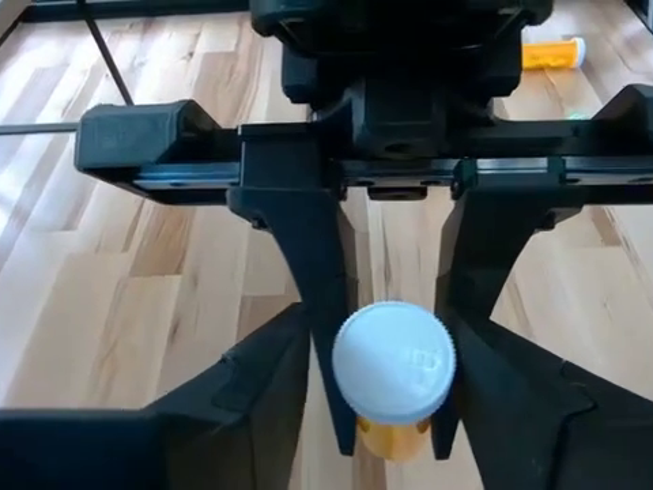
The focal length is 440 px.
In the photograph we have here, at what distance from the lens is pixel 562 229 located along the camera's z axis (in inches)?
12.06

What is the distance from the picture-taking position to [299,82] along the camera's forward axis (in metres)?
0.114

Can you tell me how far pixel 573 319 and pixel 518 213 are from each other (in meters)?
0.194

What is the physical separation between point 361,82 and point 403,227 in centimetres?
21.9

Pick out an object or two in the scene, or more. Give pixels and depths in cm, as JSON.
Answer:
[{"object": "white cap", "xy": [395, 366], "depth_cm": 8.2}]

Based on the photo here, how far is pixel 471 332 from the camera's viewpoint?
0.086 m

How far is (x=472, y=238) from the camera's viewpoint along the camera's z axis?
113 millimetres

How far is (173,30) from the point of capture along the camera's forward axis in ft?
1.685

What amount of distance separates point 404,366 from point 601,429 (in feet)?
0.119

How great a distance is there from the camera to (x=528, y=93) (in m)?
0.401

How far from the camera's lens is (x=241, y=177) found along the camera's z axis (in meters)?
0.112

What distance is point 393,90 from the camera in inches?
4.12

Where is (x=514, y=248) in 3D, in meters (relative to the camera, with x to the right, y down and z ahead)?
(0.050, 0.001, 0.114)

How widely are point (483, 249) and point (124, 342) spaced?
0.793ft

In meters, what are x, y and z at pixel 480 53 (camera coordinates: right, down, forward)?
(0.038, -0.047, 0.106)

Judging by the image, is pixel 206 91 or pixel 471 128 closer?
pixel 471 128

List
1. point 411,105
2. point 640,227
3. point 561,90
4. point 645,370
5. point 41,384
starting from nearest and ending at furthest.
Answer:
point 411,105, point 645,370, point 41,384, point 640,227, point 561,90

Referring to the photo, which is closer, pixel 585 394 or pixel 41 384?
pixel 585 394
